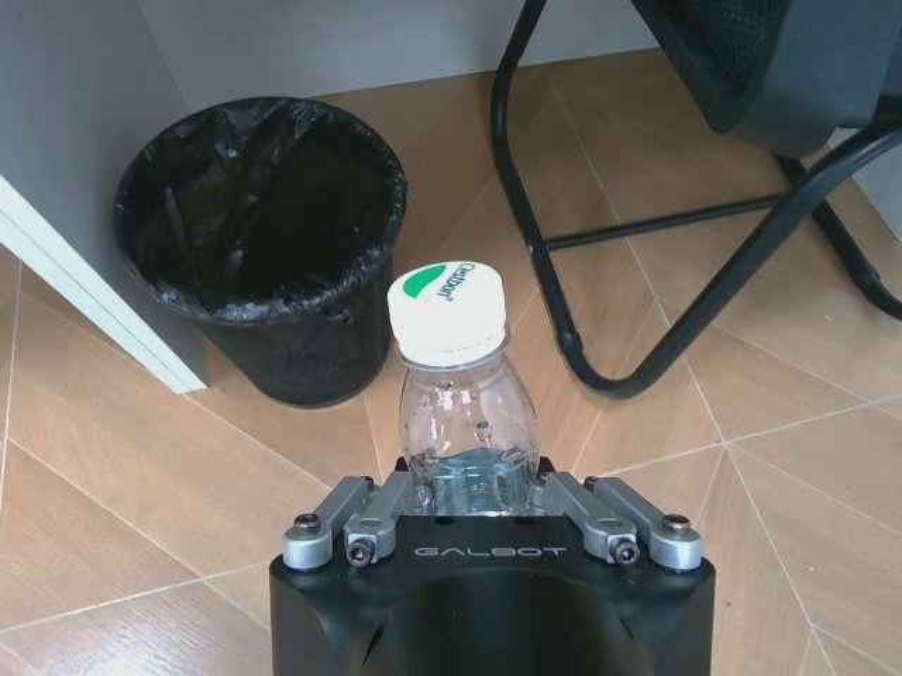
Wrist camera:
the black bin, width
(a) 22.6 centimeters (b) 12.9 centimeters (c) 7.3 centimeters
(a)
